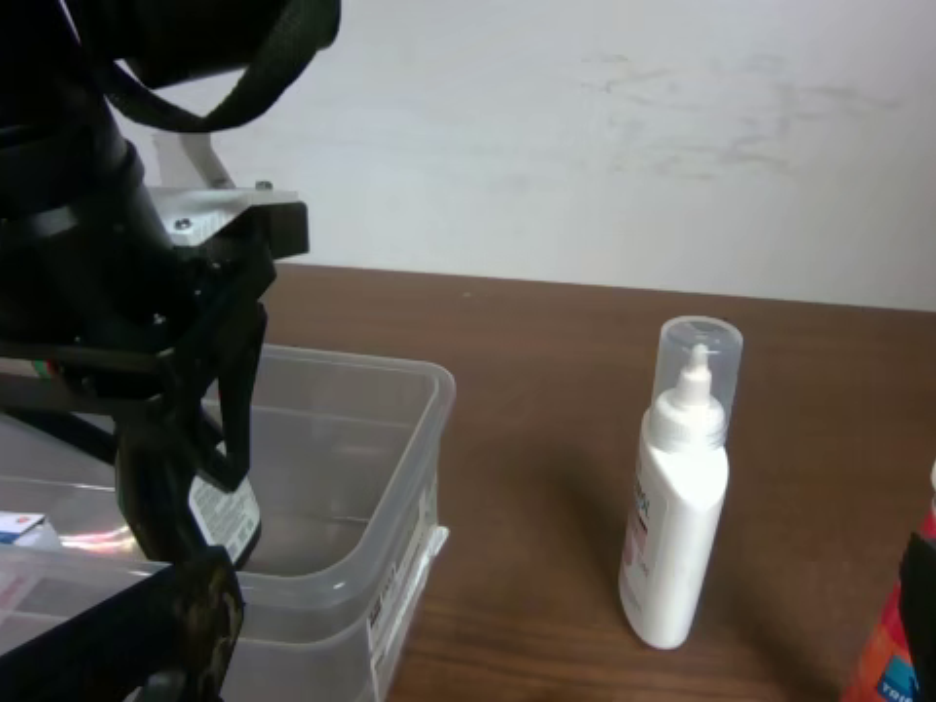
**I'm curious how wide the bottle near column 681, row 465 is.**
3.4 centimetres

